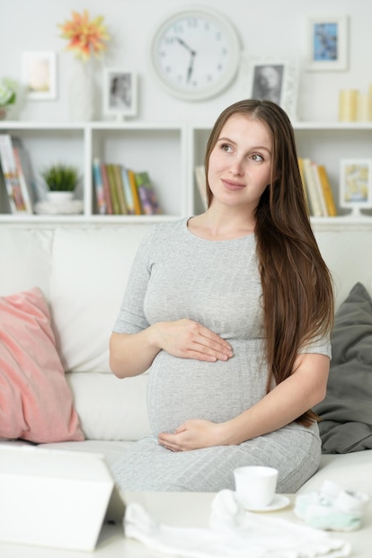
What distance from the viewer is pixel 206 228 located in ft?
6.24

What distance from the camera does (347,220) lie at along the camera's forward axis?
3.53 m

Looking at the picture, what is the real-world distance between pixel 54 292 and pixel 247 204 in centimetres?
78

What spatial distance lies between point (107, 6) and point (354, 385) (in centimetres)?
236

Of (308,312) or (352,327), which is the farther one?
(352,327)

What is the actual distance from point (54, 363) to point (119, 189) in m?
1.52

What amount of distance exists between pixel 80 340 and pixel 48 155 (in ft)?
5.59

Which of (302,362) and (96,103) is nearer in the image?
(302,362)

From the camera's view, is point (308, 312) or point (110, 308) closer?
point (308, 312)

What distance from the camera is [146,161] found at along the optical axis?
384 cm

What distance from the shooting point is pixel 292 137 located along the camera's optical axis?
1.85 metres

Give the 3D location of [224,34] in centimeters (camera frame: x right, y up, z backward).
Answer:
(16, 105, -373)

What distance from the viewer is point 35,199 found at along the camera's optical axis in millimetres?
3867

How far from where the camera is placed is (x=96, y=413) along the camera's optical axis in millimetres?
2322

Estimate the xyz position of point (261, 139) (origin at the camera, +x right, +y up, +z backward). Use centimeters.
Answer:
(16, 29, -181)

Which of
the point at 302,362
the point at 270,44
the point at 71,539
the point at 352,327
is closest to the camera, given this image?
the point at 71,539

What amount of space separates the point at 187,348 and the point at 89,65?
2.29 metres

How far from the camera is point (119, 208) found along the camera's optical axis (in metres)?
3.69

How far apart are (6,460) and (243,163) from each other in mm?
911

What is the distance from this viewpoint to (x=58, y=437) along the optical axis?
2248mm

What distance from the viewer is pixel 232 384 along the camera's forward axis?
172cm

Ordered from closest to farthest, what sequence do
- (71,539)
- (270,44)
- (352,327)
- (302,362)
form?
(71,539), (302,362), (352,327), (270,44)

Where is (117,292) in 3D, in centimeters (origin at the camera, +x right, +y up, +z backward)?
(-19, -4, -238)
